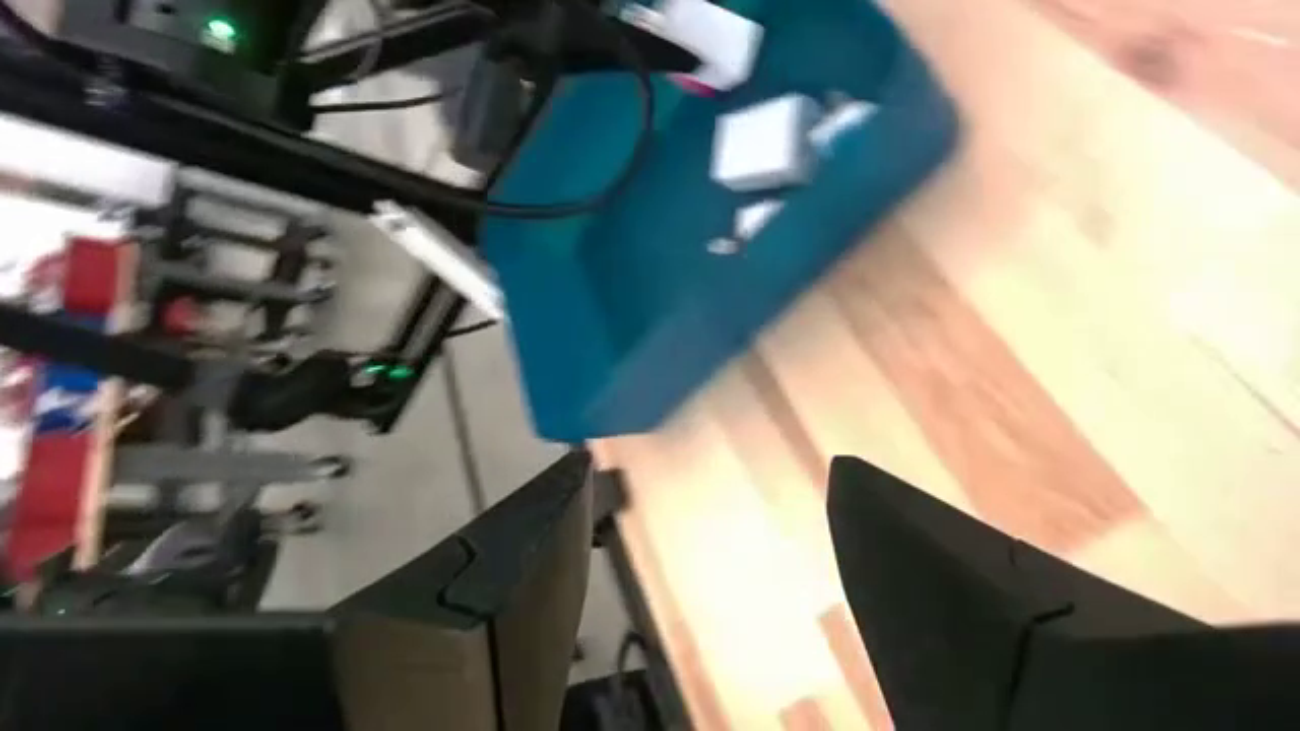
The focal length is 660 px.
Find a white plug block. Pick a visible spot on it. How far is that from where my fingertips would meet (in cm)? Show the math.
Where the fingertips would meet: at (714, 481), depth ≈ 10.9 cm
White plug block: at (764, 159), depth ≈ 31.3 cm
Ahead = object depth − fingertip depth = 31.3 − 10.9 = 20.4 cm
Right of the fingertips ≈ 4.4 cm
Down from the fingertips ≈ -11.9 cm
Total distance = √(ahead² + right² + down²) = √(20.4² + 4.4² + (-11.9)²) = 24.0 cm
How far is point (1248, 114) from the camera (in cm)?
20.2
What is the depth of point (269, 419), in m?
0.597
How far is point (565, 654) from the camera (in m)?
0.087
